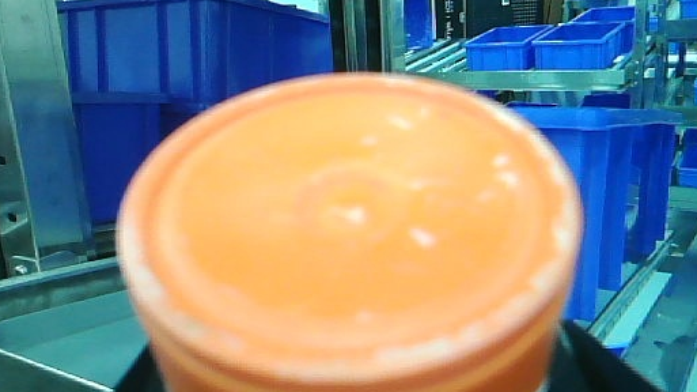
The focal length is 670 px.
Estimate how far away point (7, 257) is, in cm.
58.7
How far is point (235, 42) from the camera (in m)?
0.953
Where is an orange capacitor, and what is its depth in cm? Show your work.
Position in the image: (356, 234)
Edges: (133, 303), (565, 303)
Apparent size = 565 - 133 = 432 px
Real size: about 4.6 cm
Depth = focal length * real size / apparent size = 670 * 4.6 / 432 = 7.1 cm
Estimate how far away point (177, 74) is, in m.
0.945
